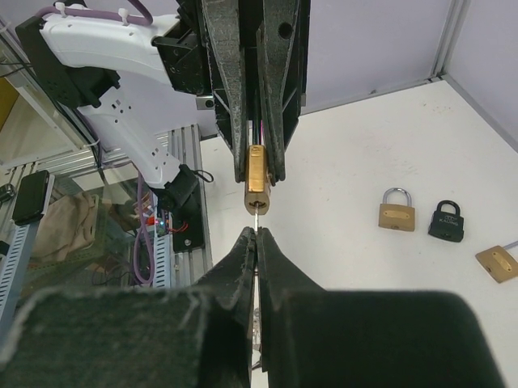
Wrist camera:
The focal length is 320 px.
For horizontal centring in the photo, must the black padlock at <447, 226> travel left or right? left
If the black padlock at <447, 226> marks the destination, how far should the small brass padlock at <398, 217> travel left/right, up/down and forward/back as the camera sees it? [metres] 0.077 meters right, then 0.014 meters down, then 0.034 meters back
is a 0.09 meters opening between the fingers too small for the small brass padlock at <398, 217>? no
